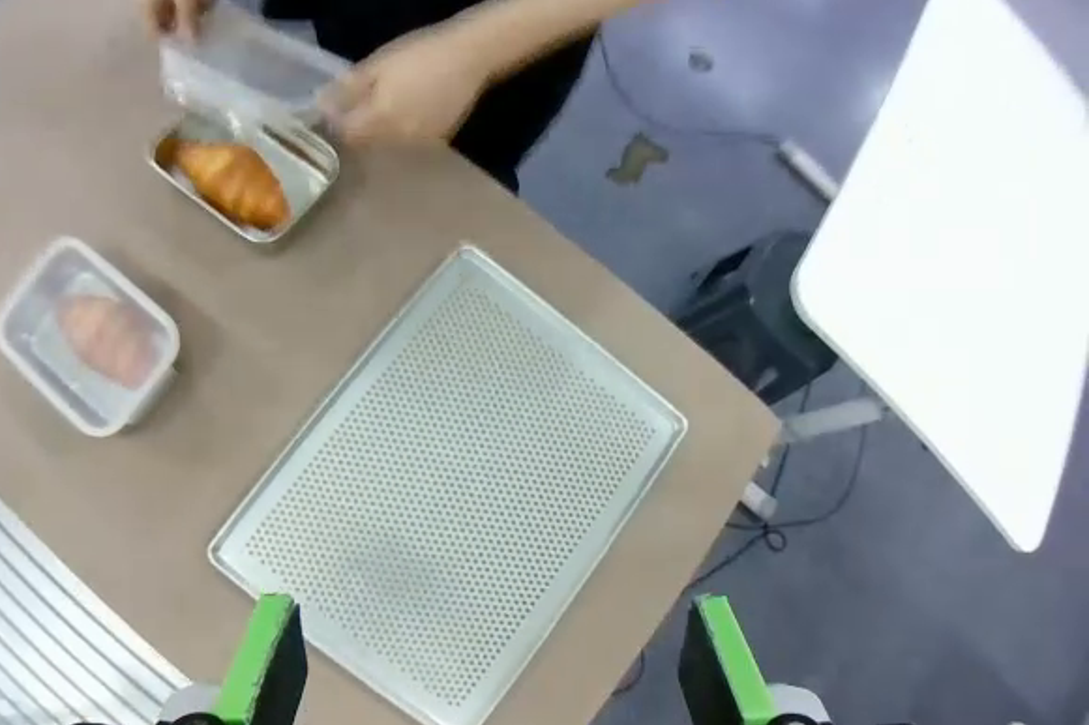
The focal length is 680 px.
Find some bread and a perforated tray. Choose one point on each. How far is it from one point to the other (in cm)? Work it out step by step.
Bread: pixel (107, 334), depth ≈ 57.2 cm
Perforated tray: pixel (448, 497), depth ≈ 64.9 cm
Gap in the image plane ≈ 36.0 cm
Depth gap = 64.9 - 57.2 = 7.7 cm
Total distance = √(gap in the image plane² + depth gap²) = √(36.0² + 7.7²) = 36.8 cm
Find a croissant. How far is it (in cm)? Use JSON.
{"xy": [229, 175], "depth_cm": 60.9}
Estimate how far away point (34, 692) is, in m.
0.660
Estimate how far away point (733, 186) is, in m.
1.827
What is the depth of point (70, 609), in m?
0.687
